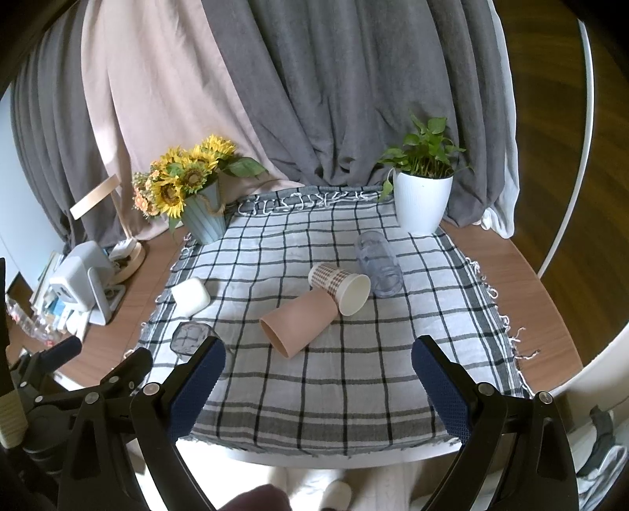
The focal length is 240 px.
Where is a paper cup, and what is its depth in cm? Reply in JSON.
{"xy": [350, 290], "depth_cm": 37.7}
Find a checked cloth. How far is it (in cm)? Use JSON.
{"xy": [350, 394], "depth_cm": 30.6}
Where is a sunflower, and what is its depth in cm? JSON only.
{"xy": [167, 192], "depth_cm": 44.4}
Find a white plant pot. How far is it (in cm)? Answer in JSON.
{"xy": [420, 197], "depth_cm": 46.7}
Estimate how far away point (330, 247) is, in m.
0.547
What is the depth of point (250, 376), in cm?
34.3
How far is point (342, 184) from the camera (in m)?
0.674
